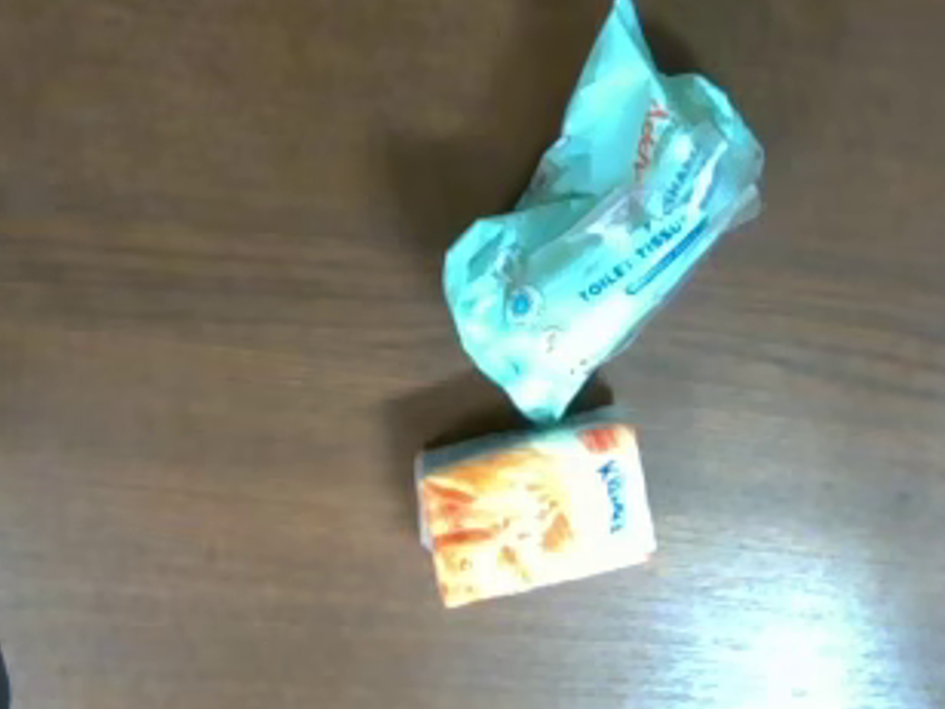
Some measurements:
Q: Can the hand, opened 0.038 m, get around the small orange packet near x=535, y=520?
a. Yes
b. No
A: b
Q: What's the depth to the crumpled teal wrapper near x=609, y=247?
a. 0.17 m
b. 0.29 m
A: b
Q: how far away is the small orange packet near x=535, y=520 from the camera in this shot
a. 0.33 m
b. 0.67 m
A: a
